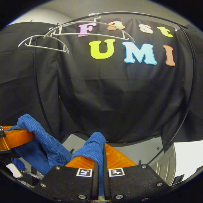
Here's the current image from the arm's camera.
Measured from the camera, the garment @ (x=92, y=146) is 11 cm away.
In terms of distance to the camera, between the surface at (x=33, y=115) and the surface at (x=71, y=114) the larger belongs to the surface at (x=71, y=114).
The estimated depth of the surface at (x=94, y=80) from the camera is 95 cm.
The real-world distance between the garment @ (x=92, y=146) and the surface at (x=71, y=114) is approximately 107 cm.
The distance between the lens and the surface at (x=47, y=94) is 93 cm.
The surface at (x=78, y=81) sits 99 cm from the camera.
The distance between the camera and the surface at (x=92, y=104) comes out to 100 cm.
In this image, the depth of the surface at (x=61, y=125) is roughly 114 cm.
